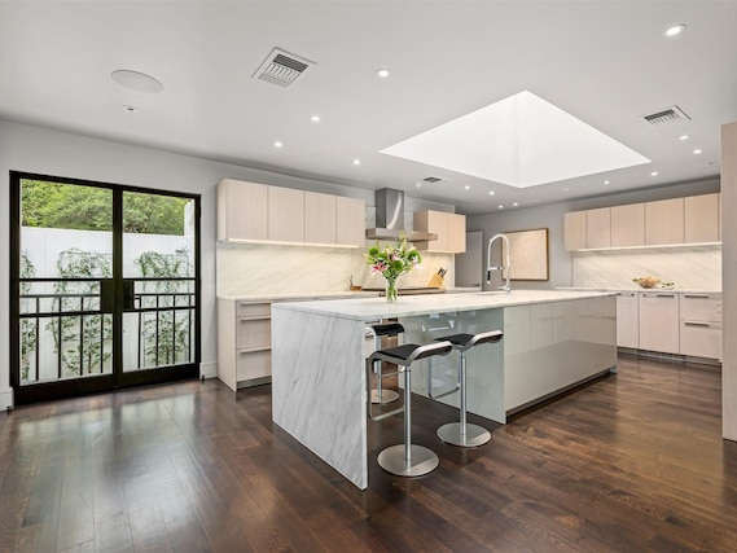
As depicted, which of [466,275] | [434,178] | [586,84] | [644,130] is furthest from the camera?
[466,275]

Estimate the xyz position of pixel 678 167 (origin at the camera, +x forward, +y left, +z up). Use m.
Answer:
(4.78, -3.90, 1.37)

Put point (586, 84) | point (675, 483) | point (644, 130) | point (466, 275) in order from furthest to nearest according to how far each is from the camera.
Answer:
point (466, 275)
point (644, 130)
point (586, 84)
point (675, 483)

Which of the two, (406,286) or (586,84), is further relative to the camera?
(406,286)

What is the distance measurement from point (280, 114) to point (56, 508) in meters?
2.95

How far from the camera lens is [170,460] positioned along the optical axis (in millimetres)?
2390

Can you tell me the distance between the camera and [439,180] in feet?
18.1

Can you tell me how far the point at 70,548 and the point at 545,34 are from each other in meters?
3.40

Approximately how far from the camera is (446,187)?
19.4ft

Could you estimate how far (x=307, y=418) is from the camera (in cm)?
255

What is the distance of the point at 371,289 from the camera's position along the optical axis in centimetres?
549

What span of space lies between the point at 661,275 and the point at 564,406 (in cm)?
389

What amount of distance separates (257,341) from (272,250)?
4.41 feet

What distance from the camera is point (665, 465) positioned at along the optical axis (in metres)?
2.25

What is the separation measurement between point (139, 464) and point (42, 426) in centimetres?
127

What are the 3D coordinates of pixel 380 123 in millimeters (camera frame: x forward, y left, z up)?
(3425, -105, 1372)

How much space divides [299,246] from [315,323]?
2884mm

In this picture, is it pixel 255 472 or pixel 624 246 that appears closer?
pixel 255 472

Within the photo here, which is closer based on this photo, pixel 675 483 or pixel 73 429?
pixel 675 483

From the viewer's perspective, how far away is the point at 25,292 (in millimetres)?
3558

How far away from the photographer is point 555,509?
72.0 inches

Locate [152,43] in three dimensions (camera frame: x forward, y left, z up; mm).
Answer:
(2235, 1259, 1358)

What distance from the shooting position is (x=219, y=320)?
4.39 meters
